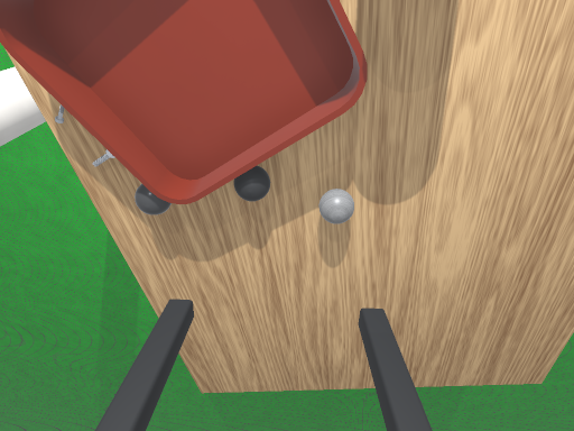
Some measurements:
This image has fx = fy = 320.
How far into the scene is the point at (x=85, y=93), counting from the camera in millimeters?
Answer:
About 310 mm from the camera.
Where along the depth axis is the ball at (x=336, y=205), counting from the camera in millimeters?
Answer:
The camera is 349 mm from the ball at (x=336, y=205).
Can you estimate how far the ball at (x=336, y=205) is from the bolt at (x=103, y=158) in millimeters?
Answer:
I'd say 261 mm.
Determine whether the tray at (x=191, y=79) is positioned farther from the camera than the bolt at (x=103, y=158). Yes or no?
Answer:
No
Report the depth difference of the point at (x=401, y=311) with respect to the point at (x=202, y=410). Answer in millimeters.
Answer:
Around -1749 mm, I think.
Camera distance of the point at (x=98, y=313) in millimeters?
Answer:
I'd estimate 1660 mm.
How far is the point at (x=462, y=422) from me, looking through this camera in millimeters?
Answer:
The point at (x=462, y=422) sits about 2214 mm away.
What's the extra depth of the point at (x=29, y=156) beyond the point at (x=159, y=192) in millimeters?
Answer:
My estimate is 810 mm.
